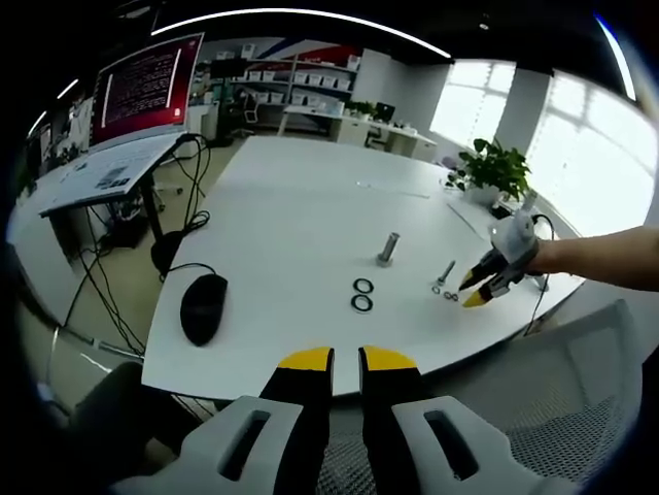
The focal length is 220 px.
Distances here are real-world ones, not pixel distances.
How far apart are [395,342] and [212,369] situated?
9.99 inches

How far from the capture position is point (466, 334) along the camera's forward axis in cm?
32.2

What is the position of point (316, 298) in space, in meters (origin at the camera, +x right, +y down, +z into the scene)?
(-0.038, 0.072, 0.327)

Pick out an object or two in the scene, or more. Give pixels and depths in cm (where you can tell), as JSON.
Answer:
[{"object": "small stud", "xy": [445, 276], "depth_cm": 40.2}, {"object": "monitor", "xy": [149, 88]}, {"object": "plant", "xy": [494, 170], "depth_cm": 80.8}, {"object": "black mouse", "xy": [204, 309], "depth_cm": 23.2}]

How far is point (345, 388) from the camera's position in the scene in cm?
23.0

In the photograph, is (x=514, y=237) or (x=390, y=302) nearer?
(x=514, y=237)

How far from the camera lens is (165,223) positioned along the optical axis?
5.099ft

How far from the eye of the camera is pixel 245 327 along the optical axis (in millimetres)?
262

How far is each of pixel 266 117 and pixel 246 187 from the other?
5.24 m

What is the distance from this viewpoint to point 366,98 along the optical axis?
14.739ft

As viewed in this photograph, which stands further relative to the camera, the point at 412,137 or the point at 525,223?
the point at 412,137

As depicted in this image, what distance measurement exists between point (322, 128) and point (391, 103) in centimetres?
195.0

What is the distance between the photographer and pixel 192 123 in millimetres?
2386

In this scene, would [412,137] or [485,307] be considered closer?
[485,307]

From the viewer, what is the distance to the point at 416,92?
4.24m

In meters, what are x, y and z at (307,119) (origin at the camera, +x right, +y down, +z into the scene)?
(-0.825, -3.197, 4.561)

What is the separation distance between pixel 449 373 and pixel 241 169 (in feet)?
2.51

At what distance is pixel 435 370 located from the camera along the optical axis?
266mm
